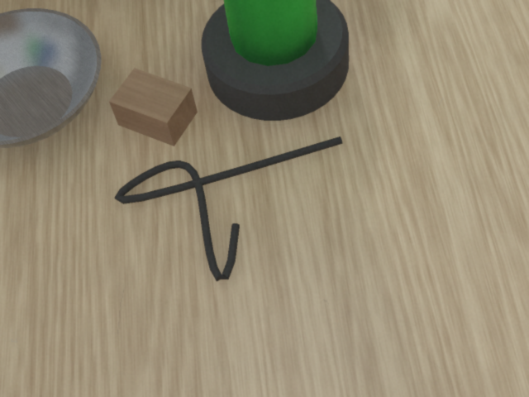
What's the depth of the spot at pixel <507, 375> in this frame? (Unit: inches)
Approximately 17.8 in.
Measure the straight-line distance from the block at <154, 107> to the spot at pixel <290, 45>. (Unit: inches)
Approximately 3.8 in.
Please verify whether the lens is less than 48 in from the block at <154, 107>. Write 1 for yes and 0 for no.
1
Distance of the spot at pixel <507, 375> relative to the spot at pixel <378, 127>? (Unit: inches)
Approximately 7.1 in.
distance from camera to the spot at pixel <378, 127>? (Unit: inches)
Approximately 21.6 in.
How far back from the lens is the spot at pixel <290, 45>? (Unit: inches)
Approximately 20.8 in.
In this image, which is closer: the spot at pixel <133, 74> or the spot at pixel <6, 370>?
The spot at pixel <6, 370>.
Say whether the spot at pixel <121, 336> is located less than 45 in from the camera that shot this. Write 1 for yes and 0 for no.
1
